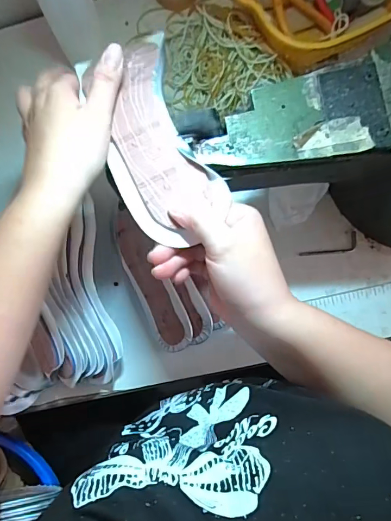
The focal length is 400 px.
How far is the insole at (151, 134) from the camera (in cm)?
33.4
